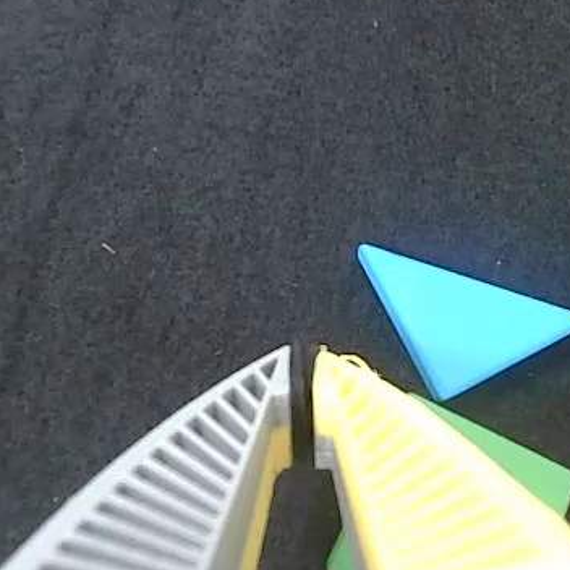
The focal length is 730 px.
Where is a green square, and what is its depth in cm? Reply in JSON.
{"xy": [551, 481], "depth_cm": 13.5}
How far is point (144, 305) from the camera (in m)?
0.145
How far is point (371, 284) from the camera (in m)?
0.148
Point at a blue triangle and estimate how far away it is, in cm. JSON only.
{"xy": [465, 329], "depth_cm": 14.1}
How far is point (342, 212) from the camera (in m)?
0.152
